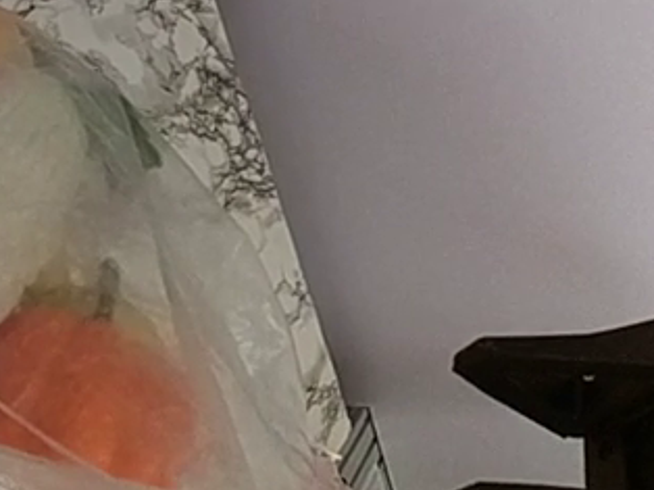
The camera depth at point [71, 441] is 16 centimeters.
Point [580, 278] has a depth from the camera of 67 centimeters.
In camera coordinates, point [359, 151] has a depth of 70 centimeters.
The camera sees point [384, 34] at a depth of 66 centimeters.
The range from the camera to point [596, 232] is 65 centimeters.
The actual distance between point [511, 238] and point [209, 15] is close to 37 centimeters.
The z-distance from the camera to point [209, 15] is 64 centimeters.
